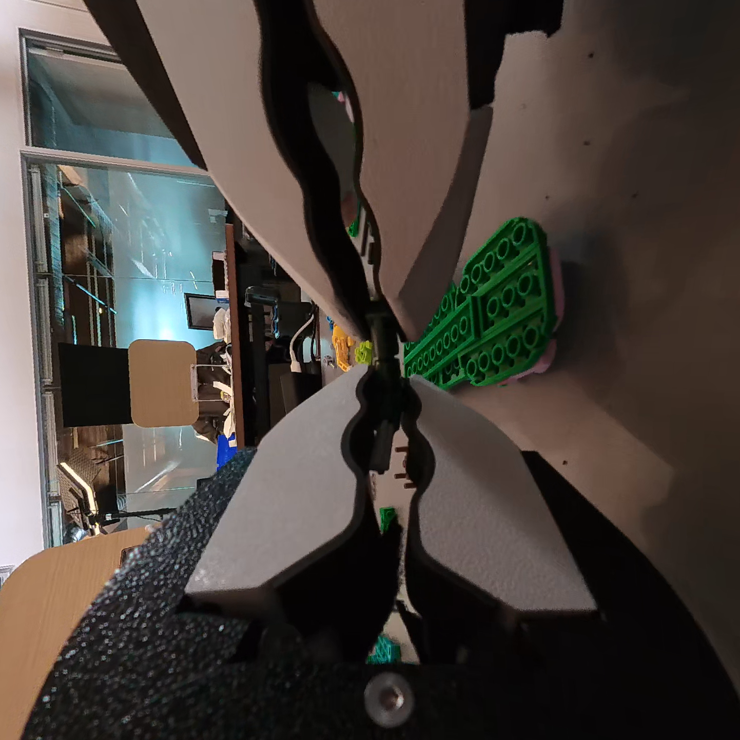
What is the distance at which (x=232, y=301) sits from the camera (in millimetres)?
1745

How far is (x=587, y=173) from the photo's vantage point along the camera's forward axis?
0.12 m

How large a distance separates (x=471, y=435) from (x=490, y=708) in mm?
59

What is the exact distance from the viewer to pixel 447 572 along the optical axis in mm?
64

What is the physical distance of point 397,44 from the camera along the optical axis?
7.8 cm

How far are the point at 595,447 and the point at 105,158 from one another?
457.6 centimetres

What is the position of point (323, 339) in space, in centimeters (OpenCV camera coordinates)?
(-5.8, -3.4, 53.8)

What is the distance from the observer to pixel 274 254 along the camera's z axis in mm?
111

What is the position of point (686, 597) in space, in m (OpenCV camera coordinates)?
(0.072, 0.052, 0.086)

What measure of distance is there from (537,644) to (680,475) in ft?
0.20

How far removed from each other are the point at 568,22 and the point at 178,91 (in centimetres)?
11.2

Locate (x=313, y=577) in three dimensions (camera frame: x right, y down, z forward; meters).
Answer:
(-0.009, 0.034, 0.064)

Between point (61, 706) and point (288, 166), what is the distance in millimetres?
100

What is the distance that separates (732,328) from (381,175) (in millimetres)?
77

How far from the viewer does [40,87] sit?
12.691 ft

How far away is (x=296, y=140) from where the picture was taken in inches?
3.82

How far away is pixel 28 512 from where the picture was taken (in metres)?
3.31

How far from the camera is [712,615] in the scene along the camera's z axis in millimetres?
81
